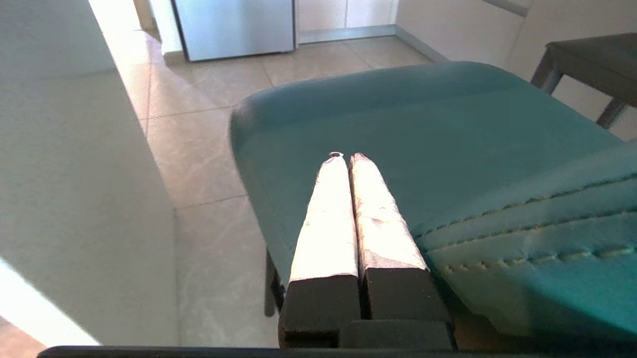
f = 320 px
The depth at pixel (214, 158) is 4.1 feet.
In this image, the depth of pixel (369, 36) is roughly 7.3 feet.
A straight line from pixel (531, 60) to pixel (563, 129) would be 4.2 feet long.
The camera sees pixel (63, 341) at a depth of 1.2 feet.
Between pixel (531, 60) and pixel (156, 297), the one closer to the camera is pixel (156, 297).
The distance from pixel (369, 36) to pixel (156, 297) is 7.0 feet.
